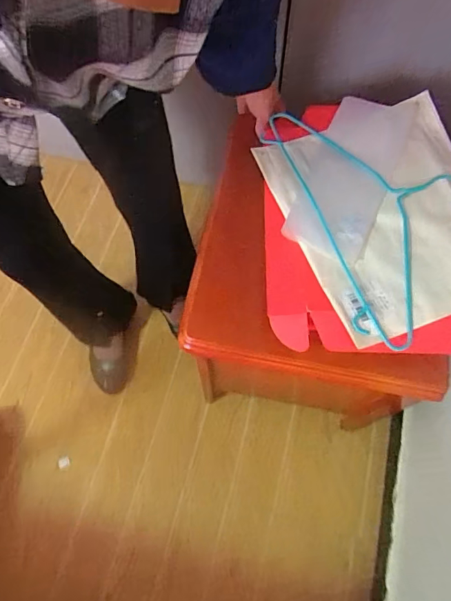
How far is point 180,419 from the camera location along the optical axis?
1006 mm

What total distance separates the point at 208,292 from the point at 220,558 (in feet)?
1.996

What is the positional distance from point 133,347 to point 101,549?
0.431 m

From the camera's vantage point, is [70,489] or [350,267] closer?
[350,267]

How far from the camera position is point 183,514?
0.931 metres

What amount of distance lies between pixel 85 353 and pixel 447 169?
0.851m

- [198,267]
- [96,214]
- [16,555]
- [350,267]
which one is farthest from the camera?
[96,214]

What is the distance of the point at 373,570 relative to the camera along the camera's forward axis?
886 millimetres

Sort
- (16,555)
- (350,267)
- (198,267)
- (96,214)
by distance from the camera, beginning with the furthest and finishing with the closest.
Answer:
(96,214)
(16,555)
(198,267)
(350,267)

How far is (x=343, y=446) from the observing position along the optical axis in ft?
3.269

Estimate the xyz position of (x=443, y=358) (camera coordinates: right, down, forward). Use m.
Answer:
(0.295, 0.079, 0.592)

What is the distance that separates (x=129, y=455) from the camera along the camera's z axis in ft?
3.212

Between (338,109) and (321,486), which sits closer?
(338,109)

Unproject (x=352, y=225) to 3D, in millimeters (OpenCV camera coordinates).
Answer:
(175, -103, 603)

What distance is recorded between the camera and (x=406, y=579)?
0.754 metres

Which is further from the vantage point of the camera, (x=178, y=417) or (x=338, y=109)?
(x=178, y=417)

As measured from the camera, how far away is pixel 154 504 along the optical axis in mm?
933

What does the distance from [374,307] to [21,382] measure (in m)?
0.856

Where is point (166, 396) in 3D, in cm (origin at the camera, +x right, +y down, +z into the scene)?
(-13.8, 22.5, 102.5)

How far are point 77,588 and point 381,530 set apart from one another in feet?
2.055

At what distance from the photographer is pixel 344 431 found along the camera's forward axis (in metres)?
1.006

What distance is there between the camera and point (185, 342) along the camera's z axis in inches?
24.49

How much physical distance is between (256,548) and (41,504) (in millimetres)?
466
